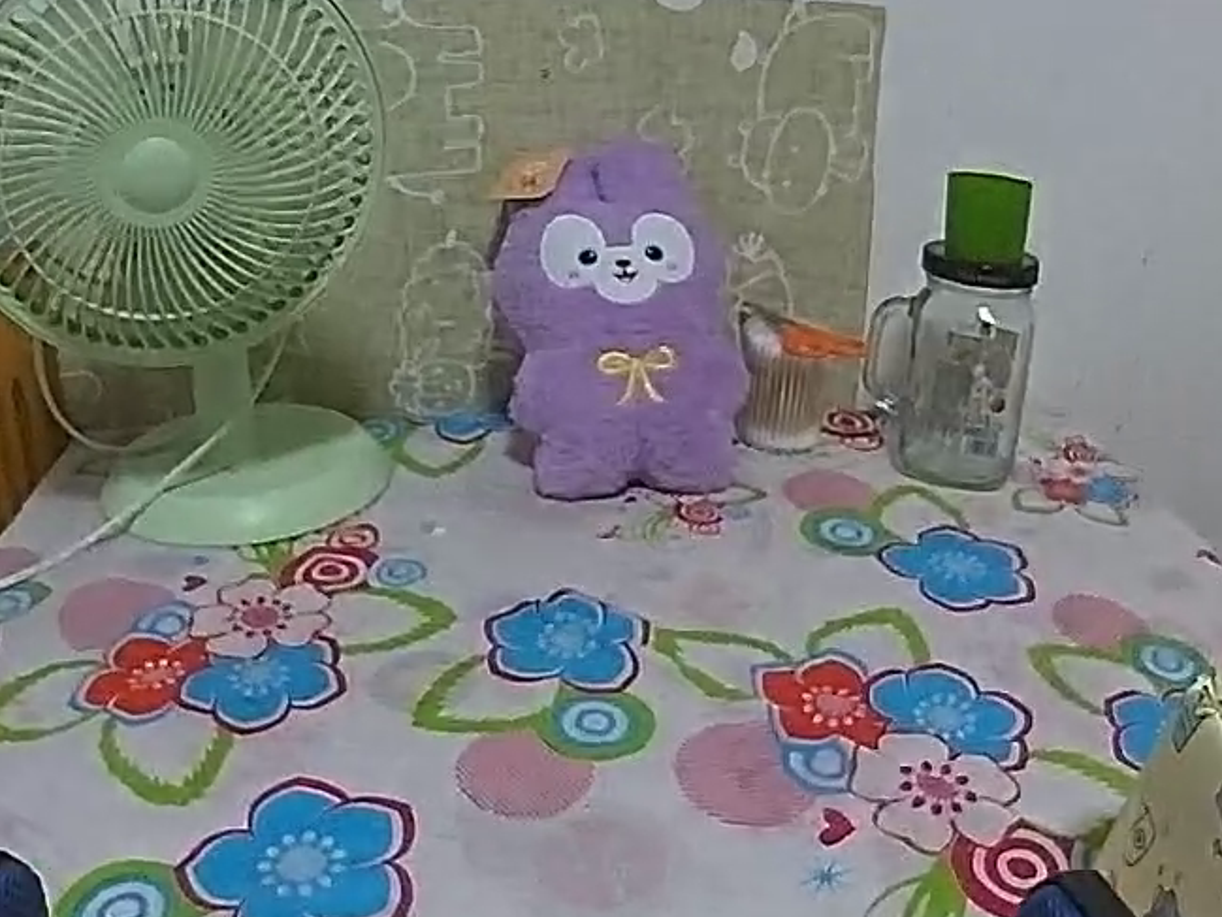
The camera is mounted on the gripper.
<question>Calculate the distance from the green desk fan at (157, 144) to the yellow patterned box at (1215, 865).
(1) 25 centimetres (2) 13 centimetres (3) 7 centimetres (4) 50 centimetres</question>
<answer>(4)</answer>
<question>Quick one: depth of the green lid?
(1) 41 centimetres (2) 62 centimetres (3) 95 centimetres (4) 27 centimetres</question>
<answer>(2)</answer>
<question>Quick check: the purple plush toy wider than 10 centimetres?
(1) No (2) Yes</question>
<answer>(2)</answer>
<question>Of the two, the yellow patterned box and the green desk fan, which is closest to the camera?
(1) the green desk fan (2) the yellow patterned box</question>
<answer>(2)</answer>
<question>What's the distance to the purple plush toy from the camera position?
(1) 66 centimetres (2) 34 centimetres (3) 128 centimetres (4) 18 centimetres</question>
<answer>(1)</answer>
